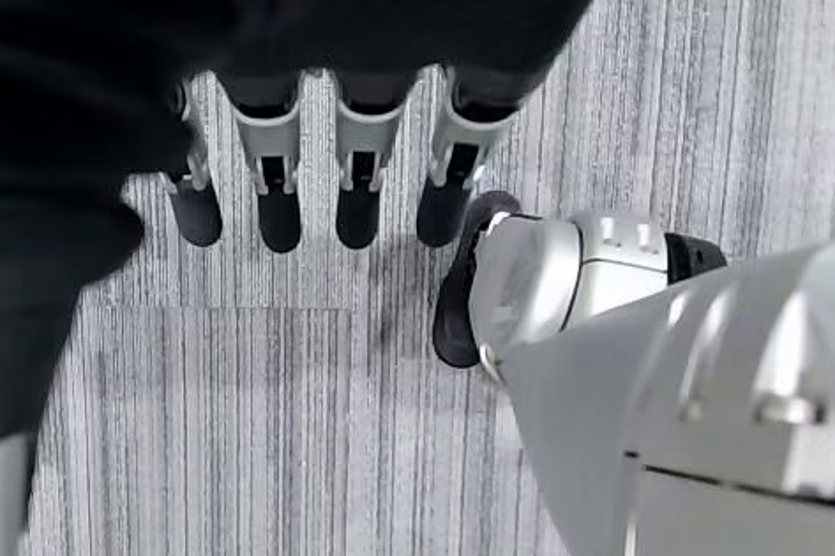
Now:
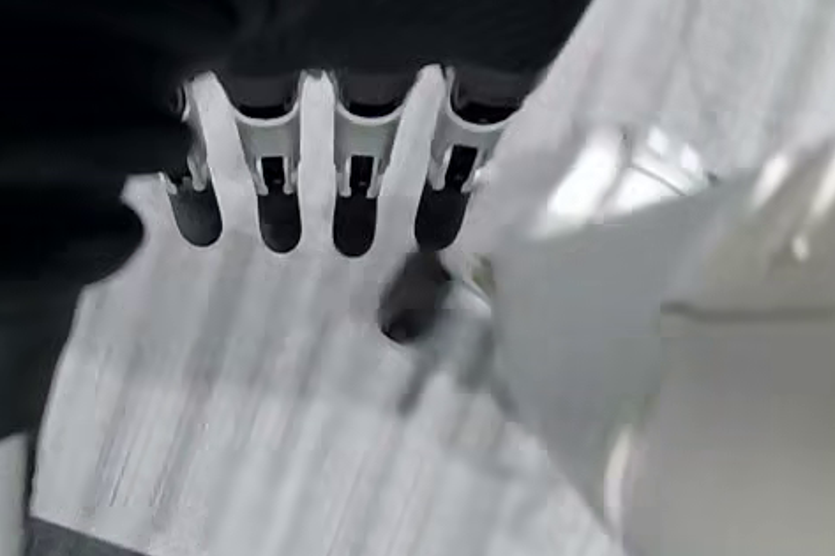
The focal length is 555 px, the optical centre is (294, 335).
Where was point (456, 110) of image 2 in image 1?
on the gripper
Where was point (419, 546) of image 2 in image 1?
[538, 554]
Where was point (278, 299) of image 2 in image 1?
[337, 373]
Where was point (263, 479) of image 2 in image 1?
[376, 536]
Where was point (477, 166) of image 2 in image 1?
on the gripper
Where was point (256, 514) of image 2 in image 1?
out of view
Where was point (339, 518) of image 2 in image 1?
[457, 550]
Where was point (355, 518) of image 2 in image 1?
[471, 546]
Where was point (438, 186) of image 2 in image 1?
on the gripper
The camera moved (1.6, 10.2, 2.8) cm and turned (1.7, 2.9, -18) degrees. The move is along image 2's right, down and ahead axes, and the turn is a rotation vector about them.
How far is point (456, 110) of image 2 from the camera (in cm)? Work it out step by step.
Match in image 1: it moves with the camera, so can't triangulate
Estimated depth ≈ 11.1 cm
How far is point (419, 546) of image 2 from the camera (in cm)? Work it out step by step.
Match in image 1: (538, 554)
Lens distortion: small
Corrected for the turn = (538, 554) rotated by (-1.7, -2.9, 18) degrees = (428, 630)
Disparity in y = 630 − 546 = 84 px
Pixels from centre = 630 − 335 = 295 px
Depth = (focal length × move down − pixels from centre × move ahead) ÷ disparity = (555 × 10.2 − 295 × 2.8) ÷ 84 = (5661 − 826) ÷ 84 = 4835 ÷ 84 = 57.6 cm
